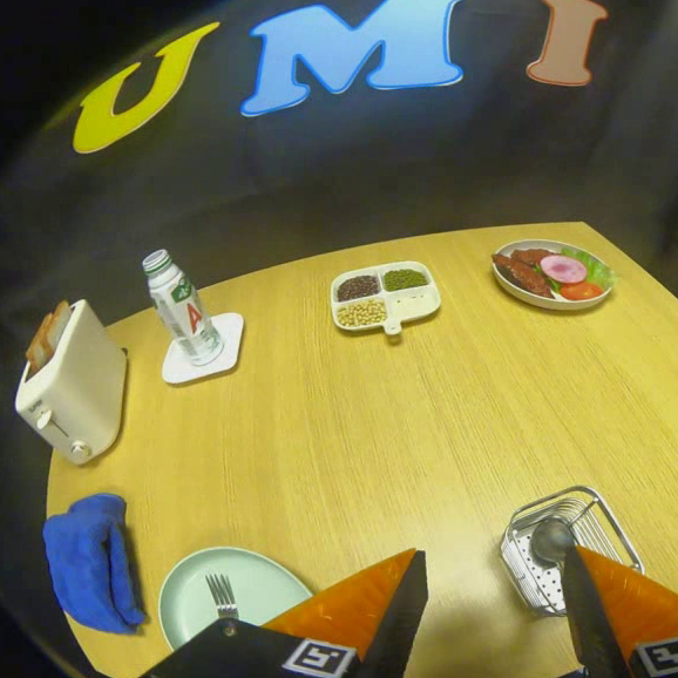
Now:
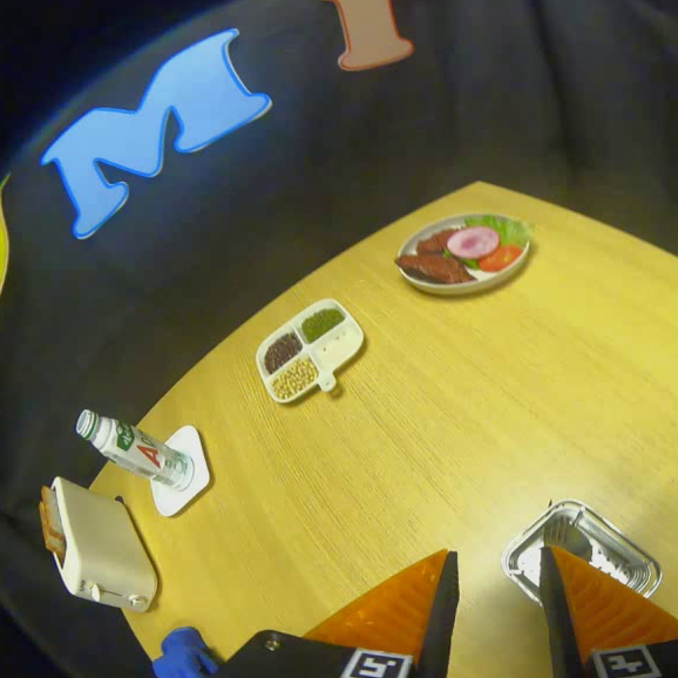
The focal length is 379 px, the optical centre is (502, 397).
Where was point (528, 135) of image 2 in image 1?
[649, 199]
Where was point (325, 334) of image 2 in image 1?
[404, 290]
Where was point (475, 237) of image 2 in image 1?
[567, 265]
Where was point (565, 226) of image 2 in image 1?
[642, 287]
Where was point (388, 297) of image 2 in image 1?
[471, 283]
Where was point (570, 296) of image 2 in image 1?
[628, 343]
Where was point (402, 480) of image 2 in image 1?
[423, 436]
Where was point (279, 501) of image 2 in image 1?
[292, 413]
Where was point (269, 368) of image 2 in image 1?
[340, 296]
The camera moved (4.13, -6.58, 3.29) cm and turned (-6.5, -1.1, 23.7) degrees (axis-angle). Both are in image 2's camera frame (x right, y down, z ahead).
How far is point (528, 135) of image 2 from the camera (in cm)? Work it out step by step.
Same point in image 1: (649, 199)
Lens distortion: too large to triangulate
Estimated depth: about 59.9 cm
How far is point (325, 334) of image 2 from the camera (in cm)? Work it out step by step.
Same point in image 1: (404, 290)
Lens distortion: too large to triangulate
Estimated depth: about 48.3 cm
